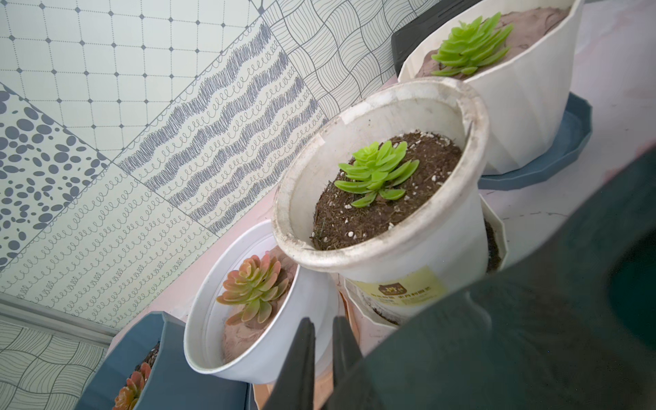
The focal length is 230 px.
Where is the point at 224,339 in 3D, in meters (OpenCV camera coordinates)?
(-0.090, 0.118, 0.208)

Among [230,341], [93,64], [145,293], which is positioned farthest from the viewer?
[145,293]

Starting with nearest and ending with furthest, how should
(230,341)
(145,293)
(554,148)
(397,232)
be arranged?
(397,232) → (230,341) → (554,148) → (145,293)

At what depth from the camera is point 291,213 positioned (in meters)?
0.20

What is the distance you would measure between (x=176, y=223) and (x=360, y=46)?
603 mm

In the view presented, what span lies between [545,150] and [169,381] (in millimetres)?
401

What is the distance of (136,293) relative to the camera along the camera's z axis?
2.019ft

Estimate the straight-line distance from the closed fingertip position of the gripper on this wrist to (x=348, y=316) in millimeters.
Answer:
164

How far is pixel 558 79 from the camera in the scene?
0.18m

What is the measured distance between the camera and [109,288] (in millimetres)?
584

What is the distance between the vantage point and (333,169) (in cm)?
25.5

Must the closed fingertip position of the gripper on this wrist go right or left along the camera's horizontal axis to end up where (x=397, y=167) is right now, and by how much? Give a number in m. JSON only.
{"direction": "right", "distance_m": 0.058}

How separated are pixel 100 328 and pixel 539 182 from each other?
0.96m

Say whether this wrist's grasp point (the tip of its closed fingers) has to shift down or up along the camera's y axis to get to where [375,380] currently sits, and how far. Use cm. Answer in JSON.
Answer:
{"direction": "down", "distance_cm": 8.0}

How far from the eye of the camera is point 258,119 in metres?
0.54

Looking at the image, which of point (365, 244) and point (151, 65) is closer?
point (365, 244)

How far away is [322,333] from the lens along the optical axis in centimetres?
19.7

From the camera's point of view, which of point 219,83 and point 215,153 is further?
point 215,153

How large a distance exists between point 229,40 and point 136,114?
9.09 inches

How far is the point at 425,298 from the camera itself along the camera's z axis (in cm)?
17.6

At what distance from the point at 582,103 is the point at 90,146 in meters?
0.75

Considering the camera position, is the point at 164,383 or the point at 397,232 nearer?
the point at 397,232

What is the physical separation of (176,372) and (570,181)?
39.2 cm

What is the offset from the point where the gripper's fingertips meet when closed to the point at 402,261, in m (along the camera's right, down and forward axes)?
(0.048, -0.015, 0.044)

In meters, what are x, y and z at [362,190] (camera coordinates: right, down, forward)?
(0.031, -0.007, 0.182)

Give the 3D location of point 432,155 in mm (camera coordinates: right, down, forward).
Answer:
(84, -32, 178)

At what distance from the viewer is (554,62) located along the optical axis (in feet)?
0.55
